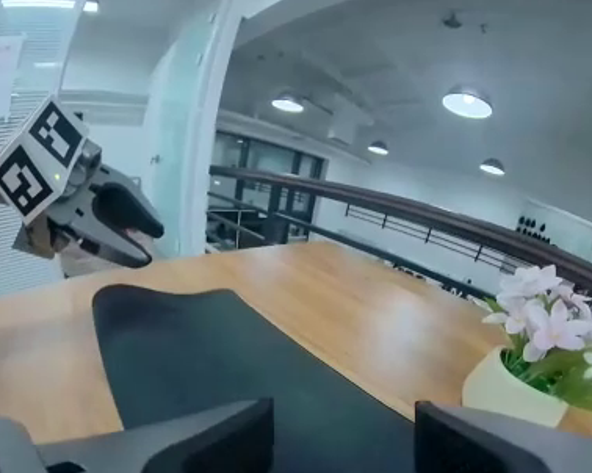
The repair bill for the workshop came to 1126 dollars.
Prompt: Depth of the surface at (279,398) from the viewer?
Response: 0.208 meters

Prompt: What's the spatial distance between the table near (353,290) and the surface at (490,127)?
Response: 5.052 meters

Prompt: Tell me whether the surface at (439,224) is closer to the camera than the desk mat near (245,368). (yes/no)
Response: no

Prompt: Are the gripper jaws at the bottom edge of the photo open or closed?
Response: The gripper is open, with a gap between its two jaws.

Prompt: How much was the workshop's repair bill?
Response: 1126 dollars

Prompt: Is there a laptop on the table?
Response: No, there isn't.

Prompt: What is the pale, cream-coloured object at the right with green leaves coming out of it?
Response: It is a flower pot holding a plant with pale pink flowers.

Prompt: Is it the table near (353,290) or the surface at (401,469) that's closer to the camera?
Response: the surface at (401,469)

